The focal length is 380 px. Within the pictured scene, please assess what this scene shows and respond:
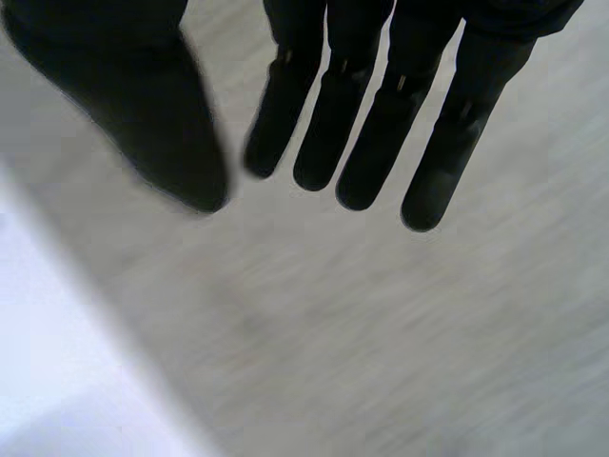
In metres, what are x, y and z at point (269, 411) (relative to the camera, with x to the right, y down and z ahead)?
(-0.044, 0.259, 0.520)

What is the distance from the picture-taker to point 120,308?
1.766 feet

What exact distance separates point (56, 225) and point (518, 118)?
0.69m

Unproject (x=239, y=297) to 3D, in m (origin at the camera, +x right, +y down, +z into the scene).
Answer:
(-0.088, 0.102, 0.533)

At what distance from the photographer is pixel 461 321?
20.52 inches

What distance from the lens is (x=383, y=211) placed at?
536 millimetres

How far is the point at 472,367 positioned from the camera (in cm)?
51.6

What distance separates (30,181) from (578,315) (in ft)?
2.67

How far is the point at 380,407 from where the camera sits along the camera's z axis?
515 mm

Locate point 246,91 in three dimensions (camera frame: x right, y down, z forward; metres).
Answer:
(-0.080, -0.198, 0.555)

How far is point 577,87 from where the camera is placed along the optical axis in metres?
0.54

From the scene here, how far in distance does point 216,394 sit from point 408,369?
270 millimetres

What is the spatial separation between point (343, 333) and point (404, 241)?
0.16 metres

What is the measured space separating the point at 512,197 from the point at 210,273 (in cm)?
44.4

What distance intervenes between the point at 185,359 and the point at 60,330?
6.48 inches

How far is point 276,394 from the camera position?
0.52 meters

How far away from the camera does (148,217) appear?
1.794 ft

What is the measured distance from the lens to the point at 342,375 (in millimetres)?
520
